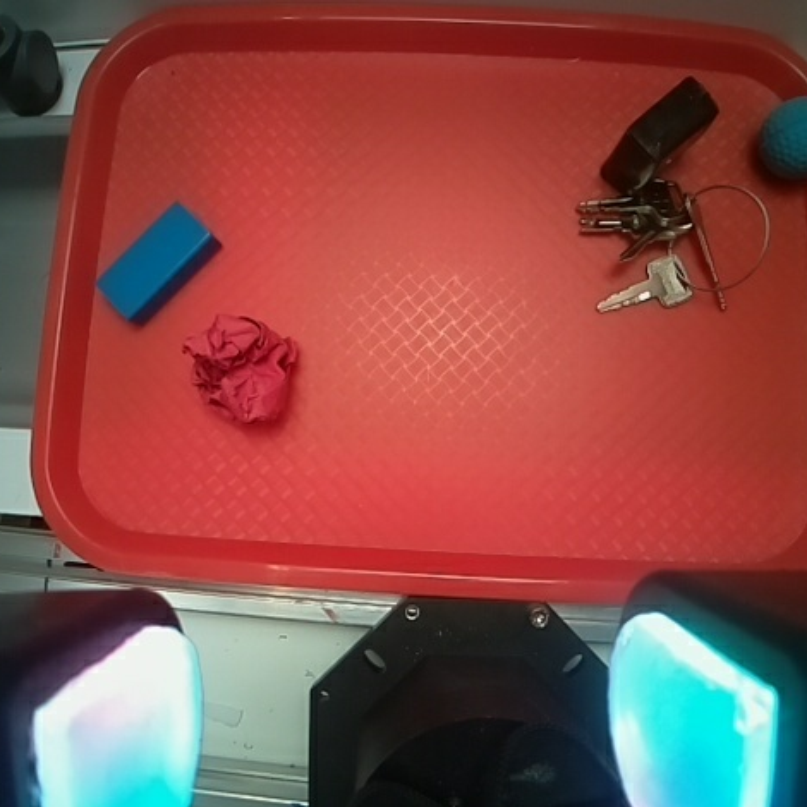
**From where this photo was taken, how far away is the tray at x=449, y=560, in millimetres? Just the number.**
273

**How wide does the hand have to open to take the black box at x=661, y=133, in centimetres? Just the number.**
2.3

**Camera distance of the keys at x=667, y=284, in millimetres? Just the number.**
283

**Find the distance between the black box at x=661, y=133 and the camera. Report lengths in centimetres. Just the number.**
25.7

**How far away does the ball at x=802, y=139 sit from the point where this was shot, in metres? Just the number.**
0.262

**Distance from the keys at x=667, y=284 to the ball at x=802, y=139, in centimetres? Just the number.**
9.8

